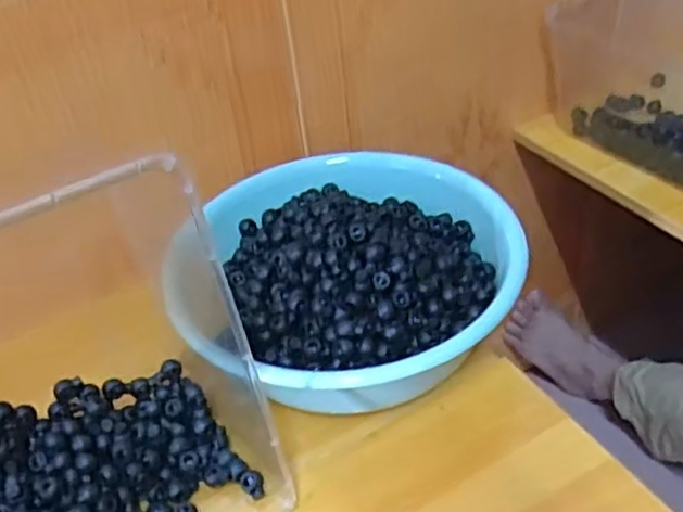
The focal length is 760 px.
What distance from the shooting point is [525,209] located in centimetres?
102.6

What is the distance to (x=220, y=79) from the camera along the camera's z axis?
0.71 m

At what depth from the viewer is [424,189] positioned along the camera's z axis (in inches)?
28.58

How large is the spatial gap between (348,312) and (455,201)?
0.18 meters

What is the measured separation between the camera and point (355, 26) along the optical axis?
2.457 feet

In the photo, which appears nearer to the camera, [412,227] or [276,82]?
[412,227]

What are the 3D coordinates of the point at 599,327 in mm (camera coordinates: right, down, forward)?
(422, 116, 1232)

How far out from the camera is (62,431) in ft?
1.86

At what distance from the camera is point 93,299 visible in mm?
749

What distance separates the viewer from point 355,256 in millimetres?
607

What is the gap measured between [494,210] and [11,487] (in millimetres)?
439

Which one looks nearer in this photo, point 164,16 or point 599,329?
point 164,16

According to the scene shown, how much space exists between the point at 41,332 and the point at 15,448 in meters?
0.20

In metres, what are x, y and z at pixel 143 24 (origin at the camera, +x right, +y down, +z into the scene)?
(-0.166, -0.194, 0.642)

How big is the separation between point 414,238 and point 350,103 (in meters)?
0.21

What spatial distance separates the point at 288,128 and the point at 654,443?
66.4 cm

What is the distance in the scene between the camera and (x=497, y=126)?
3.010 ft

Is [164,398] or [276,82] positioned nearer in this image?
[164,398]

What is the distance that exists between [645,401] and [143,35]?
0.77 metres

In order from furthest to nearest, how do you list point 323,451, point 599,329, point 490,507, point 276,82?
point 599,329
point 276,82
point 323,451
point 490,507

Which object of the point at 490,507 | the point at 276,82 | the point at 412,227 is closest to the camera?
the point at 490,507

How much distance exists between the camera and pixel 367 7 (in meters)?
0.74

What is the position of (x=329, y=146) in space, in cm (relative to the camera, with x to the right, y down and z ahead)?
(-1.3, -11.6, 80.7)
